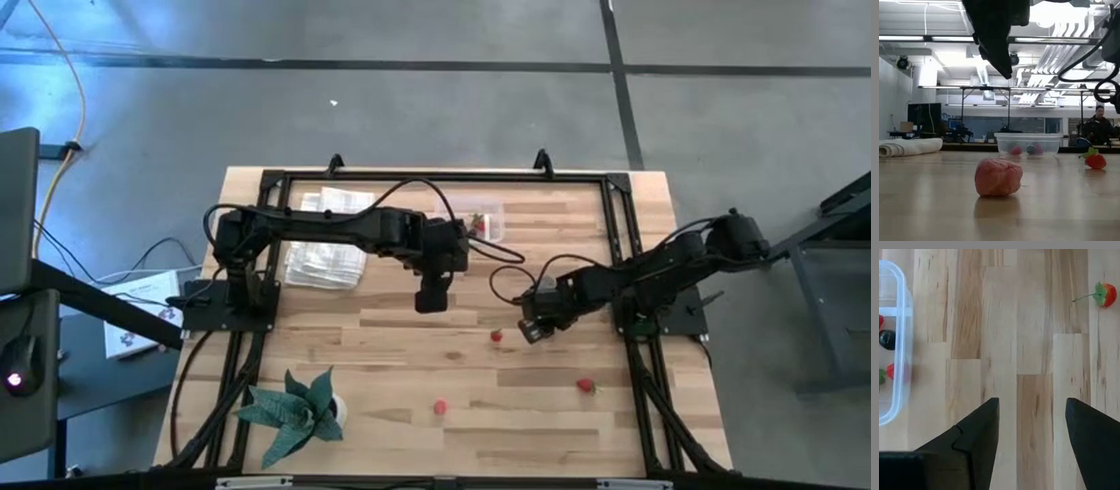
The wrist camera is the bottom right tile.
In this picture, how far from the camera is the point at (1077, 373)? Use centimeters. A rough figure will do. 25
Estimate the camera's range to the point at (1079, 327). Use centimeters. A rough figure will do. 26
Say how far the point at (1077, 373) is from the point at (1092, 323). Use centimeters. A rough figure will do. 6
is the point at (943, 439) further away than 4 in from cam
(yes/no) no
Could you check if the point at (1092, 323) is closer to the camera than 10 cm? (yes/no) no
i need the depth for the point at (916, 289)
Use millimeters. 292
